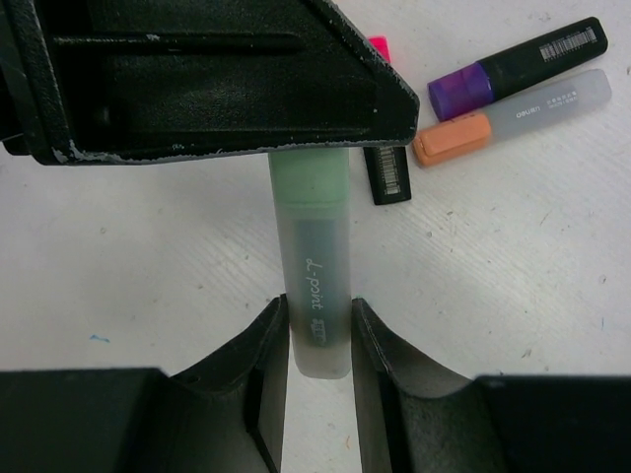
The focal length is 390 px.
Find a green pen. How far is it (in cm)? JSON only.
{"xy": [310, 177], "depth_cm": 10.9}
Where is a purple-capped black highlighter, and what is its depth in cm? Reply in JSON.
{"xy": [503, 74], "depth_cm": 23.1}
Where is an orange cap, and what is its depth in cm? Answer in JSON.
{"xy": [463, 135], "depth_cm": 23.3}
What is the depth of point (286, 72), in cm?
8.8
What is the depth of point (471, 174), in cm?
24.8
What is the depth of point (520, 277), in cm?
24.5
